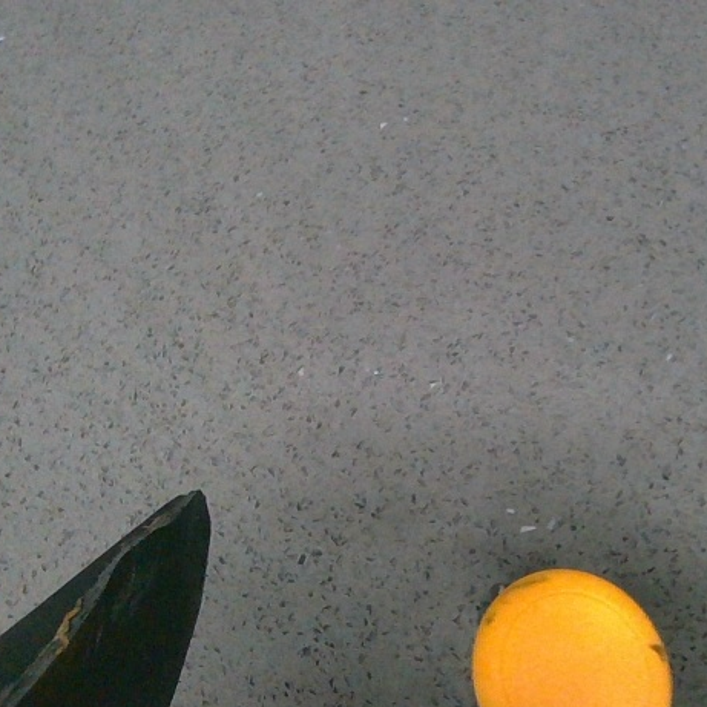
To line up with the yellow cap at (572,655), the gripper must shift right.
